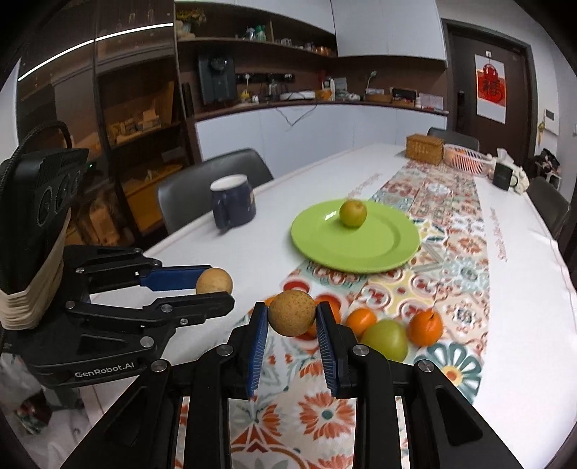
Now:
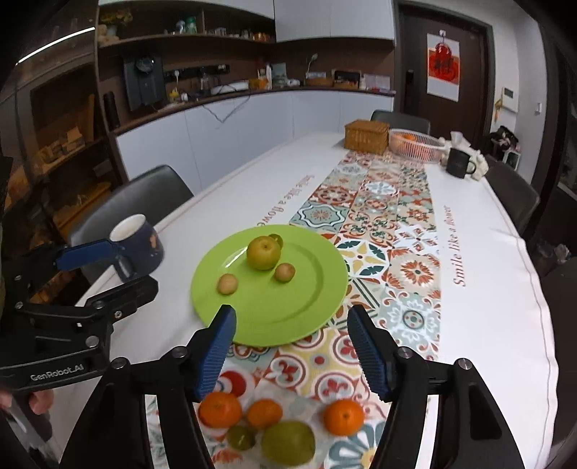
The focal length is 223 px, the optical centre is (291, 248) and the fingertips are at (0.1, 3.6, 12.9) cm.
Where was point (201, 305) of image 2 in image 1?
[301, 244]
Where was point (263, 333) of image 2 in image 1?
[358, 264]
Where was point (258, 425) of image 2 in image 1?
[358, 329]
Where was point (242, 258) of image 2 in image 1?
[334, 217]
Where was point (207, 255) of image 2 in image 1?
[302, 213]
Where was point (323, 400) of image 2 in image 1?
[406, 319]
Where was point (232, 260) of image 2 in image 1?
[326, 218]
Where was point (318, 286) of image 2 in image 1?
[396, 241]
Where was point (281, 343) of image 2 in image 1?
[373, 271]
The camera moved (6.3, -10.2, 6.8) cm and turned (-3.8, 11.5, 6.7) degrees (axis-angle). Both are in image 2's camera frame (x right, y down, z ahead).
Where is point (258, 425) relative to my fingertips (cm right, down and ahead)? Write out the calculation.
Match in image 1: (358, 329)
Lens distortion: too large to triangulate
Estimated depth ~ 15.6 cm
Right of the camera ~ -3.0 cm
Down from the camera ~ 16.3 cm
Offset = (right, down, depth) - fingertips = (-3.0, 16.3, 15.6) - (0.1, 3.6, 12.9) = (-3.1, 12.7, 2.7) cm
Is that point where the fingertips would close? no
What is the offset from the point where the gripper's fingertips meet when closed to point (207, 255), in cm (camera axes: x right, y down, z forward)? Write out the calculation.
Match in image 1: (302, 213)
Lens distortion: small
Corrected for the turn = (302, 213) rotated by (3.8, -11.5, -6.7) degrees = (252, 199)
Shift in y = 199 - 255 = -56 px
Pixels from centre = 199 - 248 = -49 px
Depth = (focal length * move down - pixels from centre * move ahead) / shift = (223 * (-10.2) - (-49) * 6.8) / (-56) = (-2274.6 - (-333.2)) / (-56) = -1941.4 / (-56) = 34.7 cm
Right of the camera ~ -13.8 cm
Down from the camera ~ 1.2 cm
Offset = (right, down, depth) - fingertips = (-13.8, 1.2, 34.7) - (0.1, 3.6, 12.9) = (-13.9, -2.4, 21.8) cm
Is that point where the fingertips would close? no
